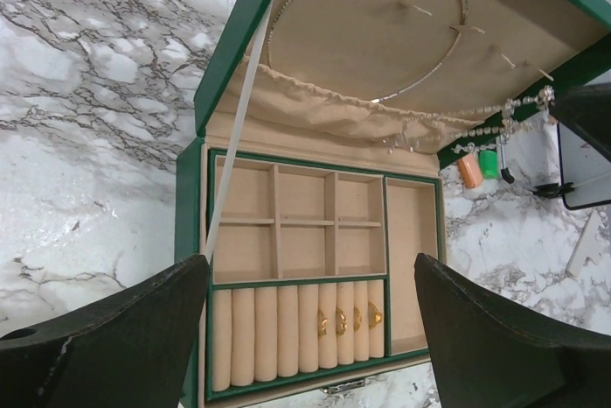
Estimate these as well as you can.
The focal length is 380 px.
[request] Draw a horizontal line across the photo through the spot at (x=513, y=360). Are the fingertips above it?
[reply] yes
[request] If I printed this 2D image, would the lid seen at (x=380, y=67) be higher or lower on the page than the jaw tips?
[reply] higher
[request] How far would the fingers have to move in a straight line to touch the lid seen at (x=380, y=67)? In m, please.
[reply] 0.145 metres
